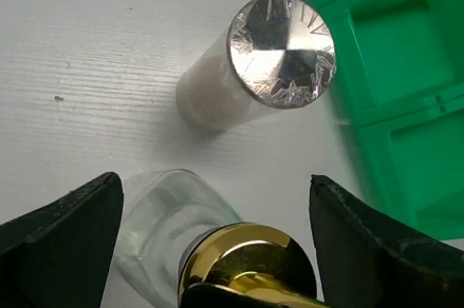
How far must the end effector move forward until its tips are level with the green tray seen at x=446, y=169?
187 mm along the approach axis.
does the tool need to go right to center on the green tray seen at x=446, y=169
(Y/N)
Y
